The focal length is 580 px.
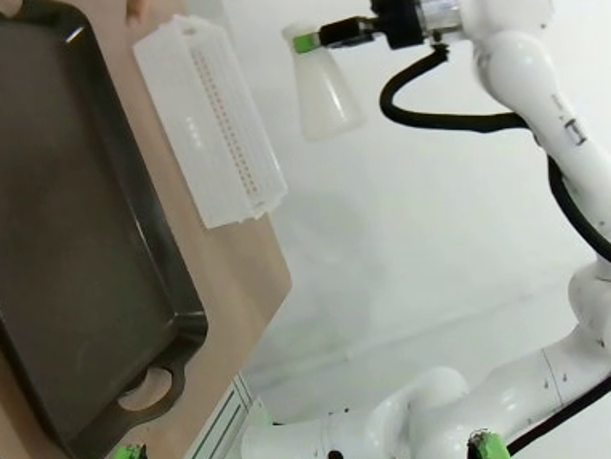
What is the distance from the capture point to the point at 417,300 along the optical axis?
169.1 cm

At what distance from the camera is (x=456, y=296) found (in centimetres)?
166.9

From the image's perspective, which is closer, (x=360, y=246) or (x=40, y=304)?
(x=40, y=304)

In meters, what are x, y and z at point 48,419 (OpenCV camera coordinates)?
(-0.176, 0.128, 0.357)

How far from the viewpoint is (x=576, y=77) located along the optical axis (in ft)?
4.70

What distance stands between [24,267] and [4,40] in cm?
22.0

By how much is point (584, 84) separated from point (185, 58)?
1181mm

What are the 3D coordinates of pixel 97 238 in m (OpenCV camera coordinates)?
(-0.195, 0.006, 0.523)

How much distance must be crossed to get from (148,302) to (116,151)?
0.16 metres

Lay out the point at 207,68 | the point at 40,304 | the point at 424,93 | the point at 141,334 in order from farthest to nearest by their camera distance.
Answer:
the point at 424,93, the point at 207,68, the point at 141,334, the point at 40,304

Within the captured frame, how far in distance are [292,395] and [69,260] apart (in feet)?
4.69

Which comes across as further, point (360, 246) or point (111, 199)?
point (360, 246)

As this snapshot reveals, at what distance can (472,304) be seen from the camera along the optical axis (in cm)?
167.0

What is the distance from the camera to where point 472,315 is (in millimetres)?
1678

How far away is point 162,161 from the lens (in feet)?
2.35

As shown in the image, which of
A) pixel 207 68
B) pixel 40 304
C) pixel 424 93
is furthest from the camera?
pixel 424 93

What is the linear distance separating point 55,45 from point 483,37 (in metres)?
0.51

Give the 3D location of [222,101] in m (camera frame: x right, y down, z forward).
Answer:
(-0.127, -0.197, 0.876)

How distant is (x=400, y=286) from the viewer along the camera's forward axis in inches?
66.39

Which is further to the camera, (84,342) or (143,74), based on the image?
(143,74)

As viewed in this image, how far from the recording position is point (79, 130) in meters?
0.55

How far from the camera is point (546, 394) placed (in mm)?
801

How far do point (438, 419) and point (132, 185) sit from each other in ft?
1.86
